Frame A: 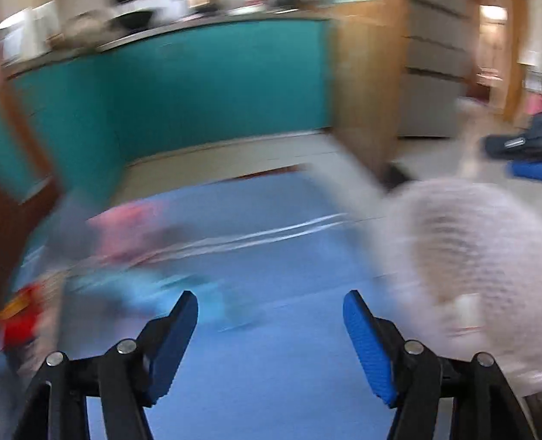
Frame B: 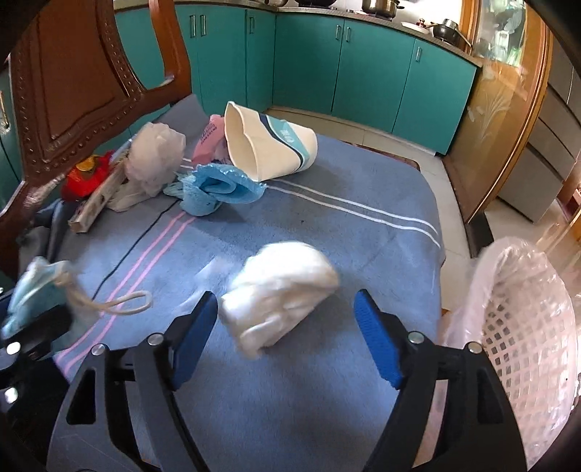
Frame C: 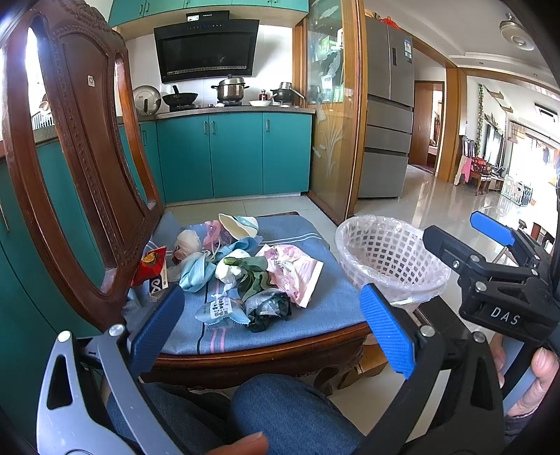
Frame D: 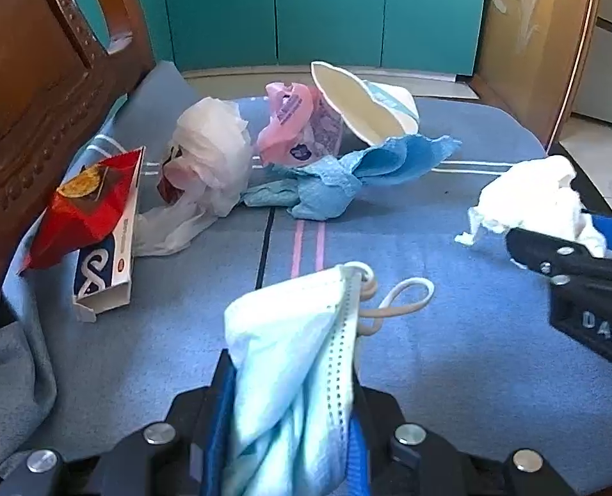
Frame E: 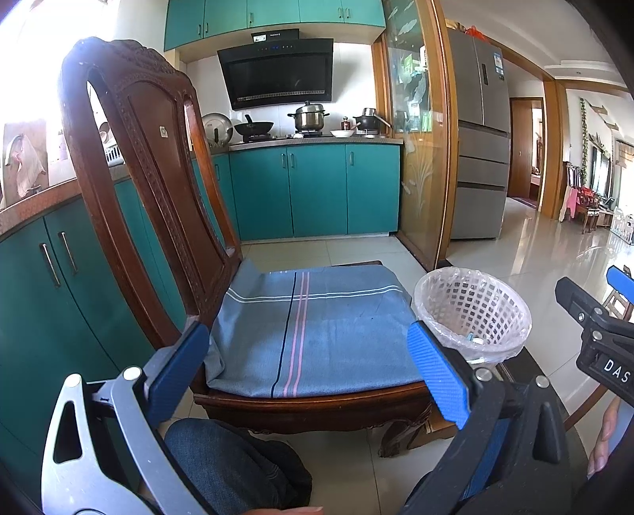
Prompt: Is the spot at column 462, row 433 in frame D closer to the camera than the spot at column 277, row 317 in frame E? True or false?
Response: true

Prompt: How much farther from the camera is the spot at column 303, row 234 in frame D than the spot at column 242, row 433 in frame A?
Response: 12.0 cm

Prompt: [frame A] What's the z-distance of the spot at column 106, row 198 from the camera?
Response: about 110.5 cm

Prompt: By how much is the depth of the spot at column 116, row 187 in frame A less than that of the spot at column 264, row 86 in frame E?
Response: 45.2 cm

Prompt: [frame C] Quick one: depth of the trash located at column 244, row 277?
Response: about 34.4 cm

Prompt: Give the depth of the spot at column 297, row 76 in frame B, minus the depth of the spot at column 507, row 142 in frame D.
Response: 84.6 cm

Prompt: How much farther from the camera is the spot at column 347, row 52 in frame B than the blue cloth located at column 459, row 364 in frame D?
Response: 76.0 cm

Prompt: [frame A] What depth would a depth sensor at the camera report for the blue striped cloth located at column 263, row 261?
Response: about 25.6 cm

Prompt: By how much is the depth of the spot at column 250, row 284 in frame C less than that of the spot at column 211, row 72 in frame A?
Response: 89.4 cm

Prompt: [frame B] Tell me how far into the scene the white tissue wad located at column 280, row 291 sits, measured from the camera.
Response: about 9.5 cm

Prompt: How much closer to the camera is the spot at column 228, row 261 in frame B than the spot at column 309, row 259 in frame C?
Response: 17.6 cm

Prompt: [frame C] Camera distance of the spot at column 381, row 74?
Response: about 134.7 cm

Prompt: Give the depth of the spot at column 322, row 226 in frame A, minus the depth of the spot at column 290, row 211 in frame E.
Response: -151.3 cm

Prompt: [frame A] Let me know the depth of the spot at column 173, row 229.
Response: about 30.5 cm

